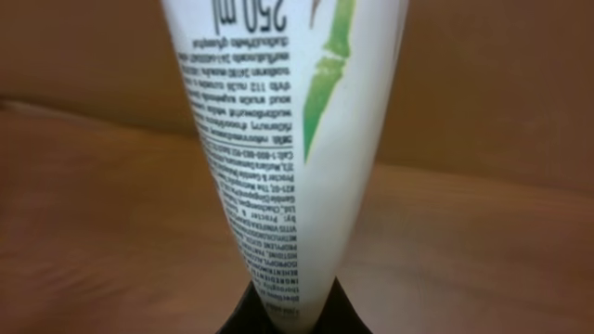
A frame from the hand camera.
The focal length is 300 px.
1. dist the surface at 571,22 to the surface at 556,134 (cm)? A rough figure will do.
15 cm.
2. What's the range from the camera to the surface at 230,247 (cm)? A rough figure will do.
42 cm.
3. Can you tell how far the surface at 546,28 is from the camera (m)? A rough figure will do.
0.26 m.
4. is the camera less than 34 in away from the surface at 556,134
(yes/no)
Yes.
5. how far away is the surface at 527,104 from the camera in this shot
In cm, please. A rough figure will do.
33 cm.
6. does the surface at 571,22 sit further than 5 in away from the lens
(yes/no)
Yes.
